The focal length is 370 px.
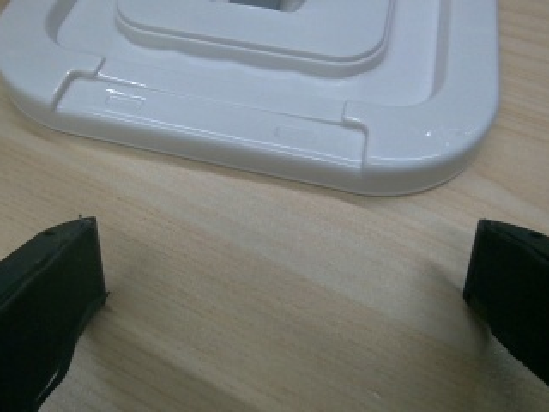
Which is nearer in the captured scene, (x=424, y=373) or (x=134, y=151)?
(x=424, y=373)

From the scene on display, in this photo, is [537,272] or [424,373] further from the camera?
[424,373]

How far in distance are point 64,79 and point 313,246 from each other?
9.2 centimetres

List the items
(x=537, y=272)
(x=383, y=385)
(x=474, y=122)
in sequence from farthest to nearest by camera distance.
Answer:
(x=474, y=122), (x=383, y=385), (x=537, y=272)

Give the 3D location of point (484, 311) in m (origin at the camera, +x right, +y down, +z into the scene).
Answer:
(0.046, 0.023, 0.085)

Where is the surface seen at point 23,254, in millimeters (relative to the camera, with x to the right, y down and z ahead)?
(-44, 9, 62)

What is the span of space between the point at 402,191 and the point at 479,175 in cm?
2.7

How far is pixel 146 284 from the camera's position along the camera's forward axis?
3.81 inches

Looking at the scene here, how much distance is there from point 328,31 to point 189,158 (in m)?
0.064

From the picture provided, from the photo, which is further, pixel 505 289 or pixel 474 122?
pixel 474 122

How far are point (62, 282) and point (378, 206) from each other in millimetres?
84

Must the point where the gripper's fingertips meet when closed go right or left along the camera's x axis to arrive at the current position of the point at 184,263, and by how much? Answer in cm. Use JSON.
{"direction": "left", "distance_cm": 2.6}

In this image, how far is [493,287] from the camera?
7.9cm

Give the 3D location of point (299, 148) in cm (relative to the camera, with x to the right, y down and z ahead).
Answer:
(0.7, -1.6, 10.6)

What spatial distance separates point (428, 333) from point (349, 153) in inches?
2.00

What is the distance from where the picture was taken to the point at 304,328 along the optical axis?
0.094 m

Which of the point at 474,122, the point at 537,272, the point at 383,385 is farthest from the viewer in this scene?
the point at 474,122

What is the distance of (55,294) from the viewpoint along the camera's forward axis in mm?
63

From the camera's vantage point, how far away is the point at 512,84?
5.37 inches

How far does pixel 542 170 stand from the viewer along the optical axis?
0.394 feet

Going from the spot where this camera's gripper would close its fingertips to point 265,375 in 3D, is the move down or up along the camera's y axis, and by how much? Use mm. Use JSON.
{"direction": "down", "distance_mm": 34}

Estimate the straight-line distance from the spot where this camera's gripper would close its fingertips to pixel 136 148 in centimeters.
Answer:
5.2

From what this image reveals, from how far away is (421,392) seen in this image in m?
0.089

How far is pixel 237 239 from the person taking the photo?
104 millimetres

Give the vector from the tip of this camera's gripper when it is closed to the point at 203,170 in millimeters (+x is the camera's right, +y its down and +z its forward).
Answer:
(-23, -17, 1)

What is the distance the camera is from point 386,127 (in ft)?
0.357

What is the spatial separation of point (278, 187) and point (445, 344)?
5.9 cm
